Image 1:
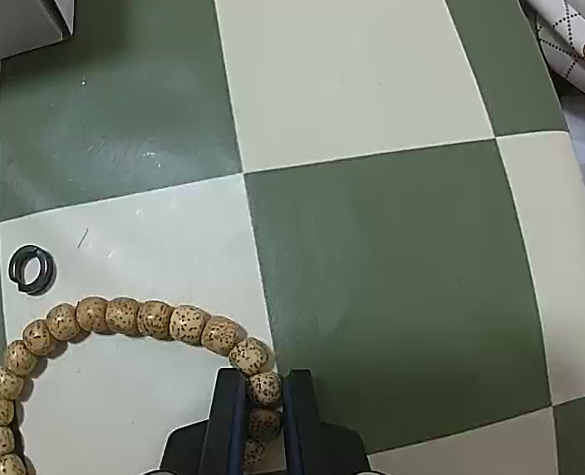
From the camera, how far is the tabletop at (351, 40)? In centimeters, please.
approx. 15.1 cm
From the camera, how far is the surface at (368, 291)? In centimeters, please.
approx. 13.6 cm
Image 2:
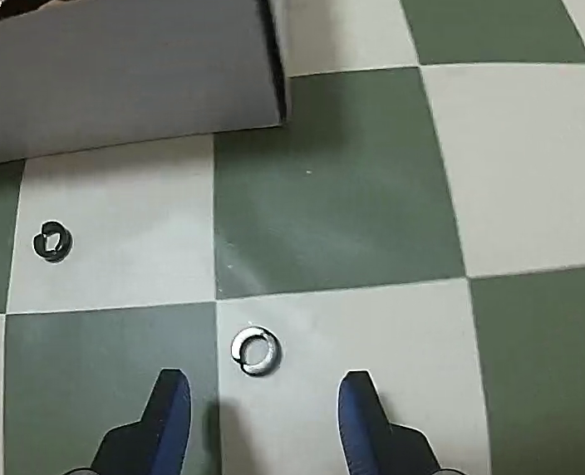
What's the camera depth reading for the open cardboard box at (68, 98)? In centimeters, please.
approx. 14.8 cm
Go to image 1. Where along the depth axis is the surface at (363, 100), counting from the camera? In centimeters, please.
approx. 14.7 cm
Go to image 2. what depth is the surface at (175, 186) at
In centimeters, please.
approx. 16.9 cm
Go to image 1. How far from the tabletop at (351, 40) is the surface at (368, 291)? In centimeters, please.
approx. 7.7 cm
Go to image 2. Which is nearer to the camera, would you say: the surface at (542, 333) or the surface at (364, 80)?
the surface at (542, 333)
